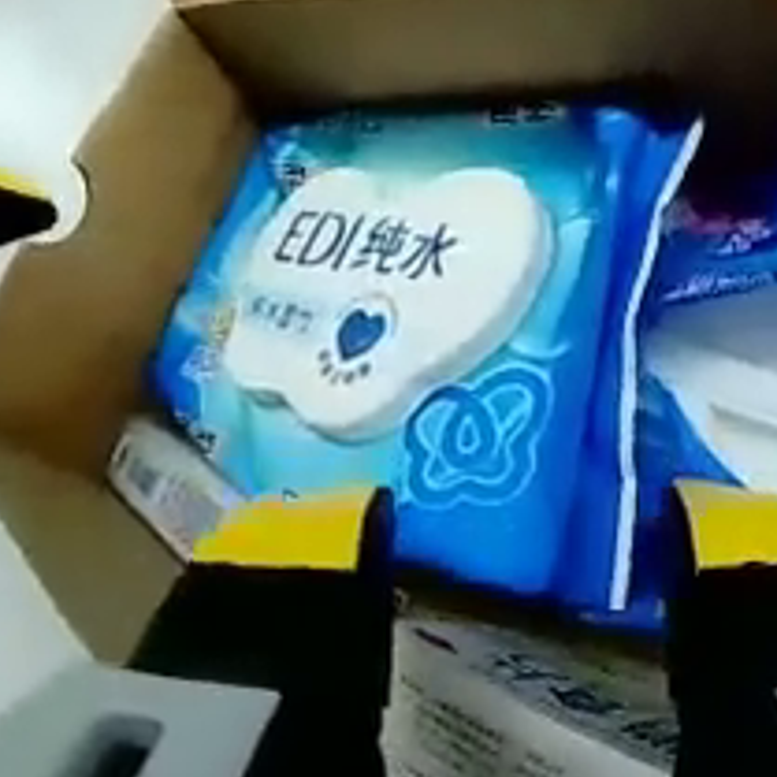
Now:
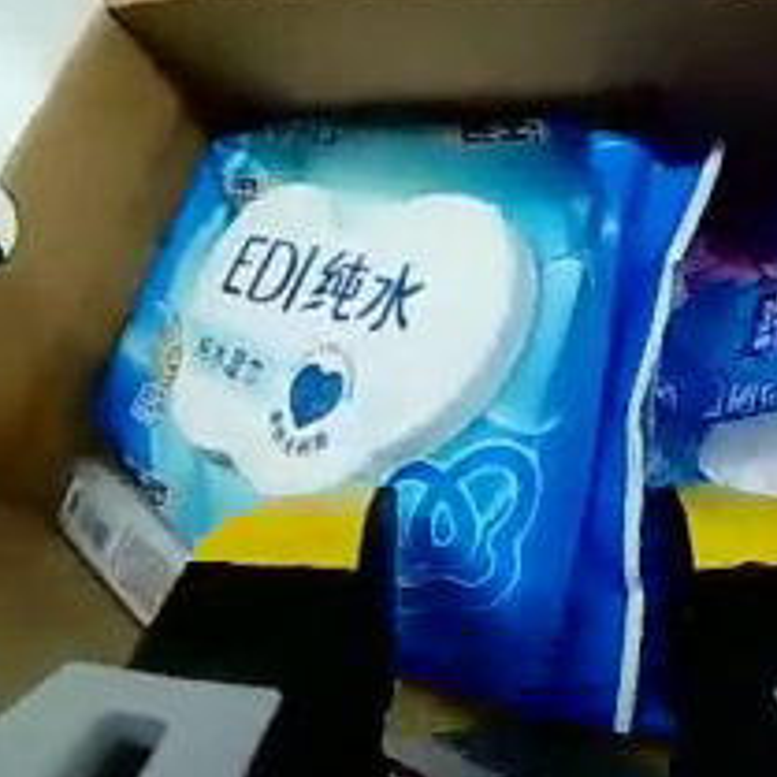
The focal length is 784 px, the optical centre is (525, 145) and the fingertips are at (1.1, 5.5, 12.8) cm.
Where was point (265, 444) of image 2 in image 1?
[314, 378]
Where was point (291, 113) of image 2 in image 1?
[339, 107]
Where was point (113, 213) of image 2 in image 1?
[180, 189]
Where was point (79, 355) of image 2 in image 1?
[136, 320]
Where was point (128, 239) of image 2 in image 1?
[191, 214]
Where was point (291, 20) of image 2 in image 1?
[344, 21]
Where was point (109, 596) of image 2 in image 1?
[155, 537]
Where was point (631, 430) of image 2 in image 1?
[625, 349]
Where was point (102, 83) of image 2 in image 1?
[170, 77]
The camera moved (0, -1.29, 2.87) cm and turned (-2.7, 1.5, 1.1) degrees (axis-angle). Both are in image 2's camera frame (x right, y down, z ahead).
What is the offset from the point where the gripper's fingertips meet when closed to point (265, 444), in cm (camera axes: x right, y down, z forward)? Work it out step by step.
Match in image 1: (314, 378)
Lens distortion: too large to triangulate
Depth by eye ≈ 14.8 cm
Right of the camera ≈ -5.4 cm
Down from the camera ≈ 6.2 cm
From the fingertips = (right, down, depth) - fingertips = (-5.4, 6.2, 14.8) - (1.1, 5.5, 12.8) = (-6.5, 0.7, 2.0) cm
Would the fingertips close on that exact spot? no
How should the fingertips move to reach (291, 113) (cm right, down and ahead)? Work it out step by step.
Match in image 1: (339, 107)
Lens distortion: small
With the camera's turn undone = (339, 107) rotated by (2.7, -1.5, -1.1) degrees = (315, 73)
Parallax in y = 73 - 113 = -40 px
Pixels from centre = 73 - 145 = -72 px
Depth = (focal length · move down - pixels from centre · move ahead) / parallax = (784 · (-1.29) - (-72) · 2.87) / (-40) = (-1011.36 - (-206.64)) / (-40) = -804.72 / (-40) = 20.1 cm
Right of the camera ≈ -6.2 cm
Down from the camera ≈ -0.8 cm
From the fingertips = (right, down, depth) - fingertips = (-6.2, -0.8, 20.1) - (1.1, 5.5, 12.8) = (-7.3, -6.3, 7.3) cm
Would the fingertips close on that exact spot? no
